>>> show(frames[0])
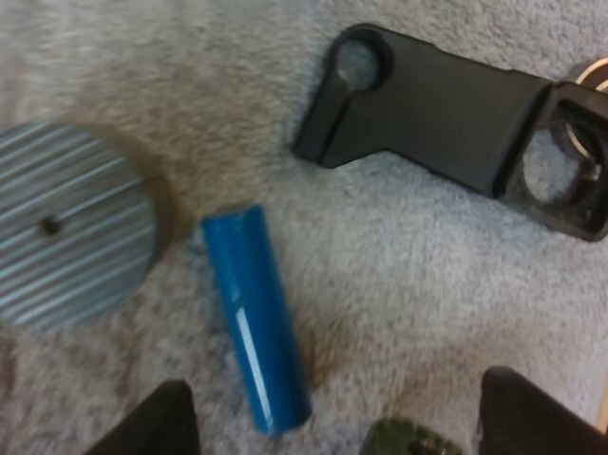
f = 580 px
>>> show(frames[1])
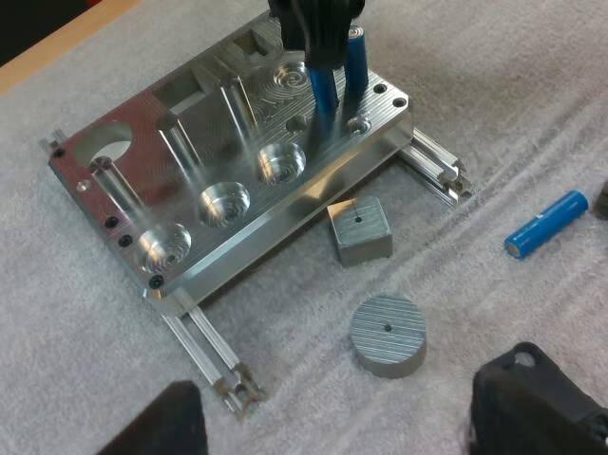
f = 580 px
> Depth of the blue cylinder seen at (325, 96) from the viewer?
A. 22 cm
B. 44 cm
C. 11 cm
B.
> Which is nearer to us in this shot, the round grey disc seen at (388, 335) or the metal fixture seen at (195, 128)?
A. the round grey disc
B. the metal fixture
A.
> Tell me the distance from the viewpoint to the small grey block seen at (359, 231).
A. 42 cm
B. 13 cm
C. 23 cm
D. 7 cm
A.
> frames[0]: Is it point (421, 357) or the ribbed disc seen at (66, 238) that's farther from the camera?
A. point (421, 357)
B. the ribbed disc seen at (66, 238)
A.
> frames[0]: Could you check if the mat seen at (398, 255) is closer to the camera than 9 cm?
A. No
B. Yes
A.
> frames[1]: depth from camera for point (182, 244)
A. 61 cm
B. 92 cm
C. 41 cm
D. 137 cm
C.
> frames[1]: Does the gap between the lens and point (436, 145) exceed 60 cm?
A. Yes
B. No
B.
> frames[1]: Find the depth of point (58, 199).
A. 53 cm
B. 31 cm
A.
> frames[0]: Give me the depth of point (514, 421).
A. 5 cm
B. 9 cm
B.
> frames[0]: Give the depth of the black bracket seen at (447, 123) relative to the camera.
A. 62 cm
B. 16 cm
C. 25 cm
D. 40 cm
B.
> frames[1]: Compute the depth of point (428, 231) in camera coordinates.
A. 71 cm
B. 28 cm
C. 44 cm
C.
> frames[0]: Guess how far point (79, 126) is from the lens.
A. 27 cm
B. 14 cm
B.
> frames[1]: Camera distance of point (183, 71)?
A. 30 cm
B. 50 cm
B.
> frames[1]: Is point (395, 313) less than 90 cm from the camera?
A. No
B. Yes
B.
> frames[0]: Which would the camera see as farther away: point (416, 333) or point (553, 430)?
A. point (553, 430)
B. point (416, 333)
B.
